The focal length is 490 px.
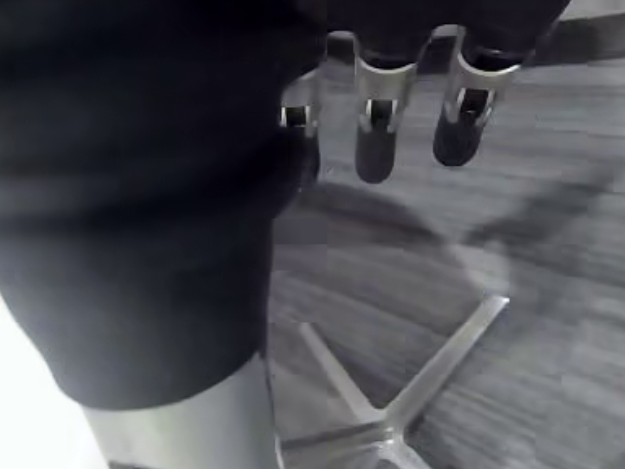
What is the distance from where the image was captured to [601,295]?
57.0 cm

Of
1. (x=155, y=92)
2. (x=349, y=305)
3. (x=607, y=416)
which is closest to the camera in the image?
(x=155, y=92)

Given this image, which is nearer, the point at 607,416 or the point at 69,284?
the point at 69,284

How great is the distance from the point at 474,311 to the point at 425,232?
139 mm

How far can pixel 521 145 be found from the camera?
66.3 centimetres

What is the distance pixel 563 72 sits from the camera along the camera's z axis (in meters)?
0.649

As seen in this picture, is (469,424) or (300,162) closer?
(300,162)

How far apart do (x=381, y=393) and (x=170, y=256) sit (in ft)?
2.366

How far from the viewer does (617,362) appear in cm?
54.8

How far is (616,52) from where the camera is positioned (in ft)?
2.012

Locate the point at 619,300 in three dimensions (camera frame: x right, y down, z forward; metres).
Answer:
(0.352, 0.075, 0.559)

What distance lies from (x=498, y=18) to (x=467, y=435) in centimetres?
64.7

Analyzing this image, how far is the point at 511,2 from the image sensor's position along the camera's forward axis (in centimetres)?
8.4

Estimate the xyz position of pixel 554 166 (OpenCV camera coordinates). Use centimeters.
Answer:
(30.9, -8.7, 63.3)

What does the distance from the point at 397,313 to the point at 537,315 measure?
0.197m

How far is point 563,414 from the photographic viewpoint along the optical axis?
56.9 centimetres

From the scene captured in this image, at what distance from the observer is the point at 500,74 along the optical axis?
0.140 m

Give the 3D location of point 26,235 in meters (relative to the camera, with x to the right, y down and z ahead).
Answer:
(-0.028, 0.000, 0.049)

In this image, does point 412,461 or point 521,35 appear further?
point 412,461

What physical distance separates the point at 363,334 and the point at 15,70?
2.451 ft

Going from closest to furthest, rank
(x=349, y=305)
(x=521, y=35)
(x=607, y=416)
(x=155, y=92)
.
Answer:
(x=155, y=92)
(x=521, y=35)
(x=607, y=416)
(x=349, y=305)

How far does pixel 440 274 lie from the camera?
27.59 inches
